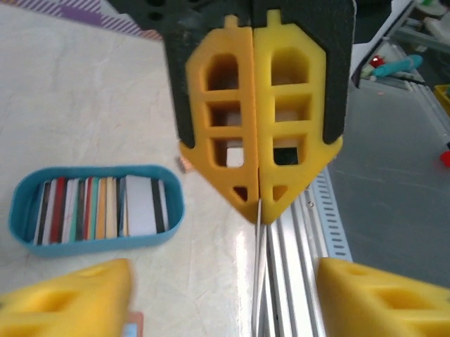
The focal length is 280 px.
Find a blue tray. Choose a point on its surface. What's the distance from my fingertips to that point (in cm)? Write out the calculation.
Where the fingertips would meet: at (223, 273), depth ≈ 9.3 cm
Blue tray: at (22, 226), depth ≈ 30.6 cm
Ahead = object depth - fingertip depth = 30.6 - 9.3 = 21.3 cm
Right of the fingertips ≈ -22.3 cm
Down from the fingertips ≈ 2.9 cm
Total distance = sqrt(ahead^2 + right^2 + down^2) = sqrt(21.3^2 + (-22.3)^2 + 2.9^2) = 31.0 cm
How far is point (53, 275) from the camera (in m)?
0.31
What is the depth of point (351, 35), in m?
0.07
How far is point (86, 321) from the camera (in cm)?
6.4
